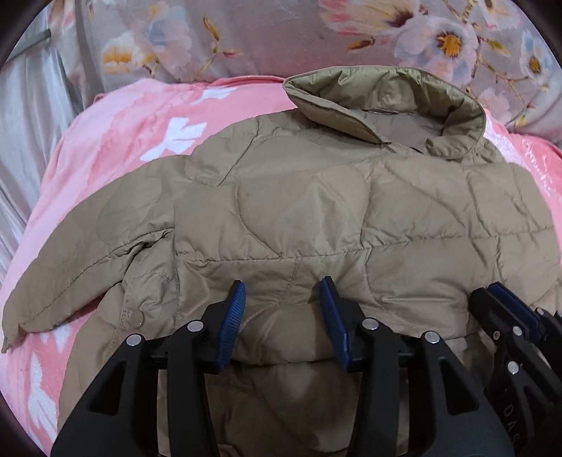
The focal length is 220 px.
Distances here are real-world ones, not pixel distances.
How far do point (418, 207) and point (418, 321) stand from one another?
0.077 m

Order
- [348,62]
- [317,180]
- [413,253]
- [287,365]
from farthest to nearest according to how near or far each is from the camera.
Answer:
[348,62] → [317,180] → [413,253] → [287,365]

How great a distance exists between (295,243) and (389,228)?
0.061 metres

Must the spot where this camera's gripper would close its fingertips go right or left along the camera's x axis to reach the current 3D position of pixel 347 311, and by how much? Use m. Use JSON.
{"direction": "right", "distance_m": 0.029}

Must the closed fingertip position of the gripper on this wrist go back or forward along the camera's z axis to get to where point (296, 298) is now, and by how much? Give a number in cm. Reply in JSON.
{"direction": "back", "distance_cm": 2.1}

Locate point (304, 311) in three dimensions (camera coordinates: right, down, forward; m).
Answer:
(0.012, 0.042, 0.103)

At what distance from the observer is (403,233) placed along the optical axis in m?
0.123

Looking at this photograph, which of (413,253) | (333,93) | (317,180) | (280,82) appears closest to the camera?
(413,253)

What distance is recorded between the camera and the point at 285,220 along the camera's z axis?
0.443ft

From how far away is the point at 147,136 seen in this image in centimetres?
31.1

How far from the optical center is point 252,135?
223mm

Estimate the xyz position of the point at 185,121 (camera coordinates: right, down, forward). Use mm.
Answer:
(-169, -190, 323)

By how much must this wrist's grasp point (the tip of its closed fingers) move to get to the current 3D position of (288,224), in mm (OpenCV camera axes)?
(5, -37, 3)

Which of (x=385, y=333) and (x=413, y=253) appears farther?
(x=413, y=253)

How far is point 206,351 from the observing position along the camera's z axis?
64 millimetres

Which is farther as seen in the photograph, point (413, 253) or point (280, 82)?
point (280, 82)

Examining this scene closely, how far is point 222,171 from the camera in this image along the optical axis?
7.37 inches

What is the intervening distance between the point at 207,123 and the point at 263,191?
0.785 ft

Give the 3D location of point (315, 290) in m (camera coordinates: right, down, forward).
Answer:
(0.019, 0.033, 0.111)

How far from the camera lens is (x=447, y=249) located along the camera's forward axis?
4.38 inches

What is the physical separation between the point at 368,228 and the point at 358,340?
7.8cm

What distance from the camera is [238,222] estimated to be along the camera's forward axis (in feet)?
0.472

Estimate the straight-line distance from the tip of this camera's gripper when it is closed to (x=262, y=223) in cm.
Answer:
4.1

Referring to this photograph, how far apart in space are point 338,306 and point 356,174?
10.2 centimetres

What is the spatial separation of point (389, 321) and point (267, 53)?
47.5 centimetres

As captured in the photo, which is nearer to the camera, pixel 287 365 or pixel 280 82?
pixel 287 365

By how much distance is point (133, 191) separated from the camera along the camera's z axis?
7.44 inches
